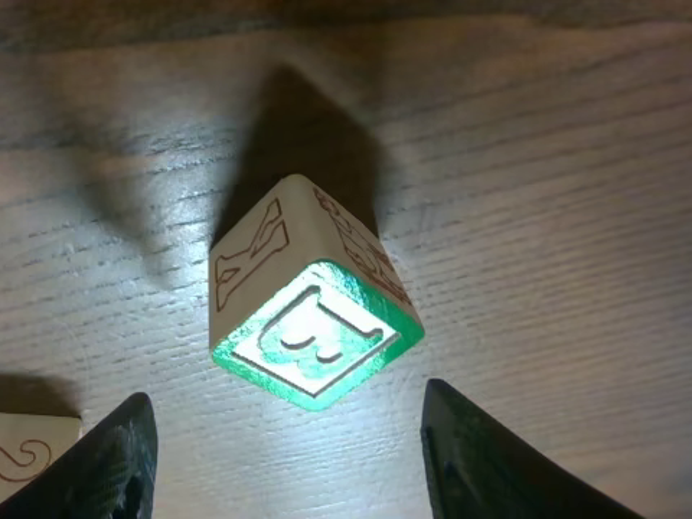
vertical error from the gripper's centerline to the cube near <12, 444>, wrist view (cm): down 2.7
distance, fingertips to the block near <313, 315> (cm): 2.8
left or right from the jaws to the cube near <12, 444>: left
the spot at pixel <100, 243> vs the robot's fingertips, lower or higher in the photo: higher
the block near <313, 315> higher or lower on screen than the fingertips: higher
